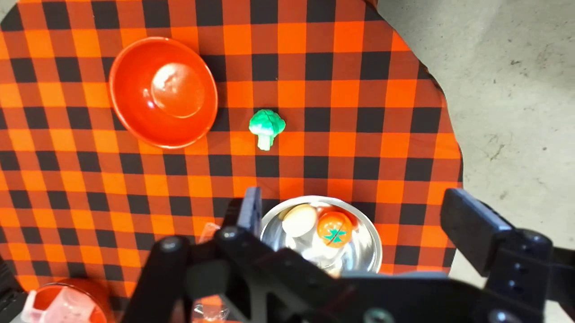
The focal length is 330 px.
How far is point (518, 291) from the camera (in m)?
0.084
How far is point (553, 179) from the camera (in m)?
1.241
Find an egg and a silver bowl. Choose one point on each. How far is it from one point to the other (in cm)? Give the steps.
Egg: at (300, 219), depth ≈ 54.0 cm
Silver bowl: at (358, 257), depth ≈ 54.2 cm
Difference across the image ≈ 11.4 cm
Depth difference = 54.2 - 54.0 = 0.2 cm
Straight-line distance = √(difference across the image² + depth difference²) = √(11.4² + 0.2²) = 11.4 cm
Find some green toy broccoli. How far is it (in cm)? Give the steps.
Location: (266, 122)
Edges: (251, 118), (275, 136)
Size in pixels = √((275 - 251)² + (136 - 118)²) = 30 px
Physical size ≈ 4.6 cm
Distance = focal length × physical size / size in pixels = 330 × 4.6 / 30 = 50.6 cm
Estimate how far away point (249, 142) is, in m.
0.543
